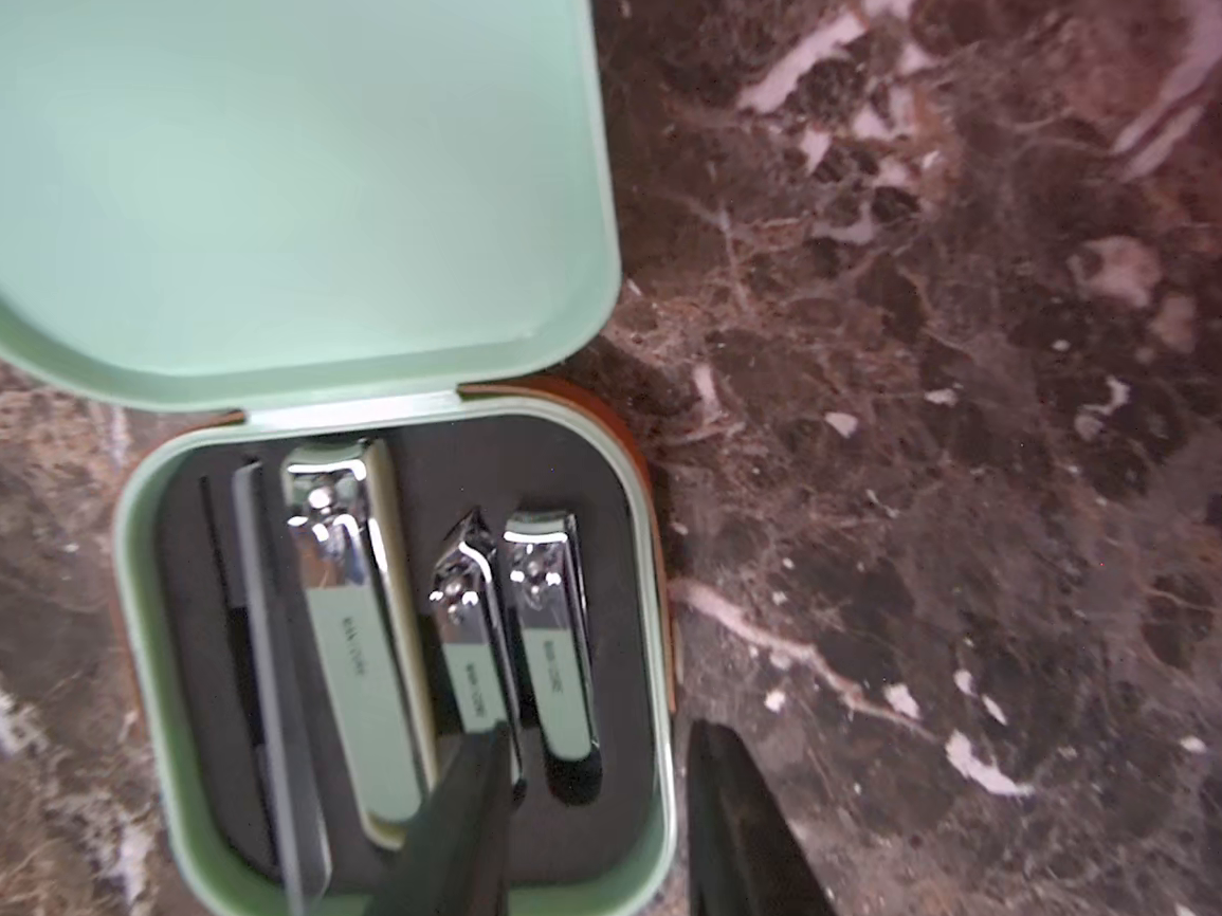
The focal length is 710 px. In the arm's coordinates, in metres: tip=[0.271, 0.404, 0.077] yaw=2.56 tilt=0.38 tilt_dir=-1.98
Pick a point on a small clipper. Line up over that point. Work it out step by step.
Small clipper: pixel (549, 634)
Spot straight below the gripper: (609, 610)
Error right in the image ≈ -0.011 m
Error up in the image ≈ -0.004 m
Image right, in the arm's axes = (cos(yaw), sin(yaw)) = (cos(2.56), sin(2.56)) = (-0.836, 0.549)
Image up, in the arm's axes = (-sin(yaw), cos(yaw)) = (-0.549, -0.836)
Move = error right × image right + error up × image up = -0.011 × (-0.836, 0.549) + (-0.004) × (-0.549, -0.836) = (0.011, -0.003) m
New position = tip + move = (0.271, 0.404) + (0.011, -0.003) = (0.282, 0.401) m
Length of the move = √(0.011² + (-0.003)²) = 0.011 m
Lined up to begin with (within 0.02 m)? 0.011 < 0.02, so yes
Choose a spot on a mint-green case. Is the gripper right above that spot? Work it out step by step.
Mint-green case: pixel (138, 590)
Spot straight below the gripper: (609, 610)
Error right in the image ≈ -0.095 m
Error up in the image ≈ 0.002 m
Image right, in the arm's axes = (cos(yaw), sin(yaw)) = (cos(2.56), sin(2.56)) = (-0.836, 0.549)
Image up, in the arm's axes = (-sin(yaw), cos(yaw)) = (-0.549, -0.836)
Move = error right × image right + error up × image up = -0.095 × (-0.836, 0.549) + 0.002 × (-0.549, -0.836) = (0.078, -0.054) m
New position = tip + move = (0.271, 0.404) + (0.078, -0.054) = (0.349, 0.350) m
Length of the move = √(0.078² + (-0.054)²) = 0.095 m
Lined up (within 0.02 m)? 0.095 ≥ 0.02, so no
